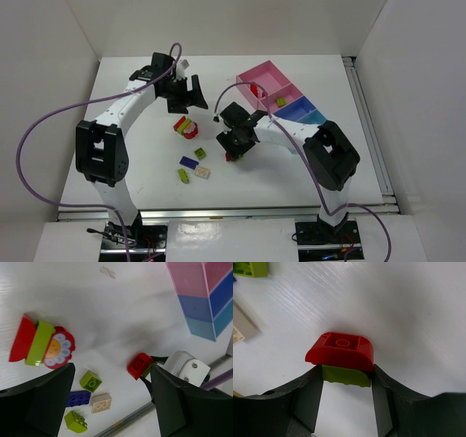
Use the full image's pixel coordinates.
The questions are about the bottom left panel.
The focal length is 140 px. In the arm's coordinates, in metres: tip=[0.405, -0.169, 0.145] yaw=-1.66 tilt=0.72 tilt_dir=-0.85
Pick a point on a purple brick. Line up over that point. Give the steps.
Purple brick: pixel (78, 398)
Where the gripper would land: (75, 336)
Error right in the picture ≈ -0.009 m (as if seen from straight overhead; perspective puts the point's pixel right of the landing spot)
Error up in the picture ≈ -0.132 m
Picture right, in the arm's axes = (cos(yaw), sin(yaw)) = (cos(-1.66), sin(-1.66)) = (-0.089, -0.996)
Picture up, in the arm's axes = (-sin(yaw), cos(yaw)) = (0.996, -0.089)
Move = error right * picture right + error up * picture up = -0.009 * (-0.089, -0.996) + (-0.132) * (0.996, -0.089) = (-0.131, 0.021) m
New position = tip + move = (0.405, -0.169) + (-0.131, 0.021) = (0.274, -0.148) m
Distance to move = sqrt((-0.131)^2 + 0.021^2) = 0.133 m
Lined up before the move (within 0.02 m)? 0.133 >= 0.02, so no
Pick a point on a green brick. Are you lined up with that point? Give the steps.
Green brick: pixel (90, 380)
Where the gripper would land: (75, 336)
Error right in the picture ≈ 0.017 m
Error up in the picture ≈ -0.090 m
Picture right, in the arm's axes = (cos(yaw), sin(yaw)) = (cos(-1.66), sin(-1.66)) = (-0.089, -0.996)
Picture up, in the arm's axes = (-sin(yaw), cos(yaw)) = (0.996, -0.089)
Move = error right * picture right + error up * picture up = 0.017 * (-0.089, -0.996) + (-0.090) * (0.996, -0.089) = (-0.091, -0.009) m
New position = tip + move = (0.405, -0.169) + (-0.091, -0.009) = (0.314, -0.178) m
Distance to move = sqrt((-0.091)^2 + (-0.009)^2) = 0.091 m
Lined up (within 0.02 m)? 0.091 >= 0.02, so no
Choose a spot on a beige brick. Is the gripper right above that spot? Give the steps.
Beige brick: pixel (101, 403)
Where the gripper would land: (75, 336)
Error right in the picture ≈ 0.038 m
Error up in the picture ≈ -0.158 m
Picture right, in the arm's axes = (cos(yaw), sin(yaw)) = (cos(-1.66), sin(-1.66)) = (-0.089, -0.996)
Picture up, in the arm's axes = (-sin(yaw), cos(yaw)) = (0.996, -0.089)
Move = error right * picture right + error up * picture up = 0.038 * (-0.089, -0.996) + (-0.158) * (0.996, -0.089) = (-0.161, -0.024) m
New position = tip + move = (0.405, -0.169) + (-0.161, -0.024) = (0.244, -0.193) m
Distance to move = sqrt((-0.161)^2 + (-0.024)^2) = 0.163 m
Lined up (within 0.02 m)? 0.163 >= 0.02, so no
